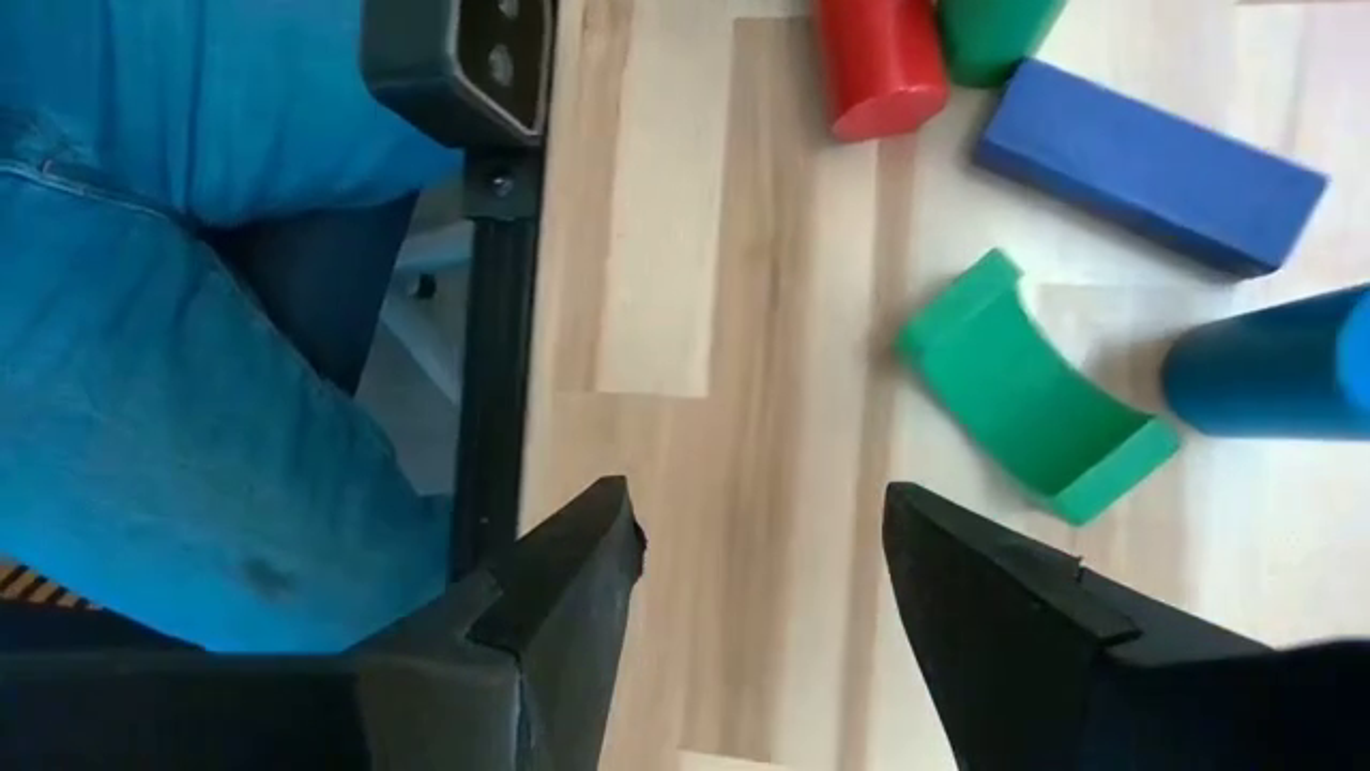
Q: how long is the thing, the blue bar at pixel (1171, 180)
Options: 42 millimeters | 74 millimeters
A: 74 millimeters
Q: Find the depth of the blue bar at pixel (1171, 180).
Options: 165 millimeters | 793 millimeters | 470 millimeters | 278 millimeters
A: 165 millimeters
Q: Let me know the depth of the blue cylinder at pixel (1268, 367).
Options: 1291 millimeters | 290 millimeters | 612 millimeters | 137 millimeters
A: 137 millimeters
